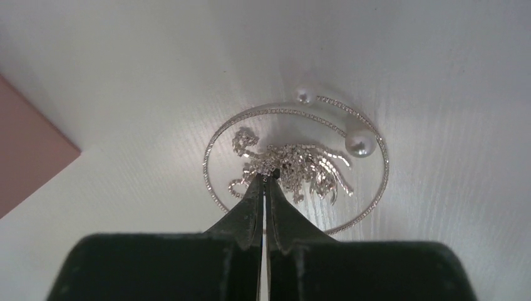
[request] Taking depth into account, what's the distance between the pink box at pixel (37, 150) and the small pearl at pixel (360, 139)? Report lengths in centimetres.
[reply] 18.5 centimetres.
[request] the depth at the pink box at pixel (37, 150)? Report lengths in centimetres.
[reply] 15.6 centimetres.
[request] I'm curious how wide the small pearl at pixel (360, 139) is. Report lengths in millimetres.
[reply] 16 millimetres.
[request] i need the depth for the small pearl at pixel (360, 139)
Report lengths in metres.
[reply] 0.144 metres.
